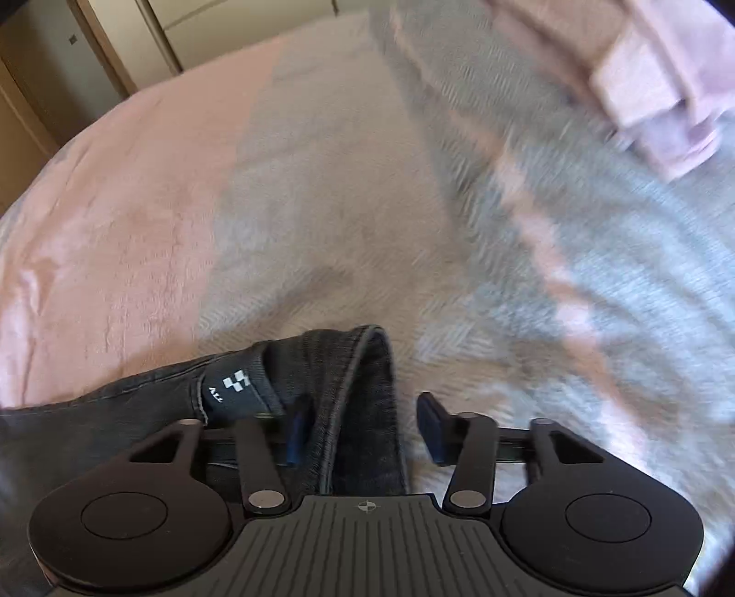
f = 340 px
What is the distance between the spot at column 155, row 80 and the spot at column 204, row 535, measured point to point?
a. 224 cm
b. 481 cm
a
Calculate the distance from the spot at column 426, row 577 to the spot at column 177, row 572.
a. 7 cm
b. 2 cm
c. 4 cm
c
How far off is the spot at column 155, row 80 from whoever took this picture?
a. 184 cm
b. 130 cm
b
From this vantage point, how far off is the spot at column 177, row 572?
a. 29 cm
b. 3 cm
c. 14 cm
d. 7 cm
b
